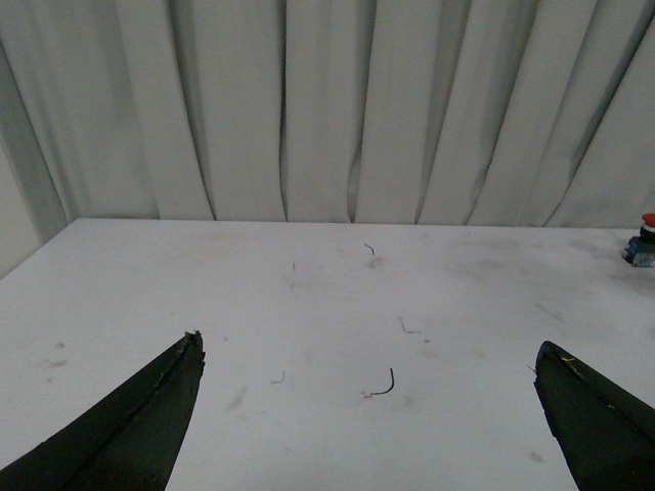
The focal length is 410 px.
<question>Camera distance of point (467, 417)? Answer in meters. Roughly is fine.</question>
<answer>0.38 meters</answer>
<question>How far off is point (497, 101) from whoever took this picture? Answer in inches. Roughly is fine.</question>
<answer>23 inches</answer>
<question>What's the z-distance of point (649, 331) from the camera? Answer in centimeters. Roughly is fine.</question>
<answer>49 centimeters</answer>
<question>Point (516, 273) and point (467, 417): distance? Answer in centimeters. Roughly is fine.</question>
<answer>29 centimeters</answer>
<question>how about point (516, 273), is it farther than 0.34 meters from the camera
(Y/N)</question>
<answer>Y</answer>
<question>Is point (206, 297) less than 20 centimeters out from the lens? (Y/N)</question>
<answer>N</answer>
